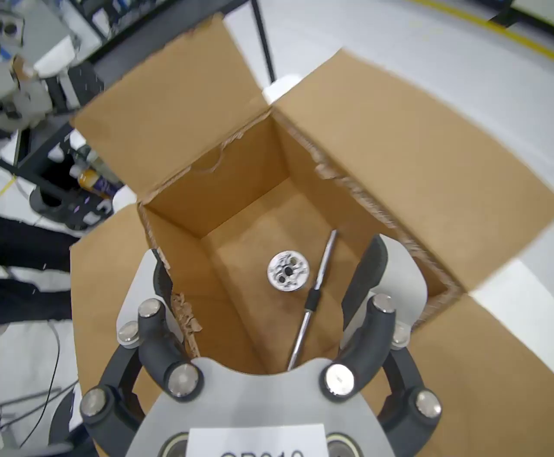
- the metal disc located at (x=287, y=272) z-depth (cm): 29.6
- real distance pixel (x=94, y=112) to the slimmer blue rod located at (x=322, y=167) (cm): Not in frame.
- can see the thin rod: True.
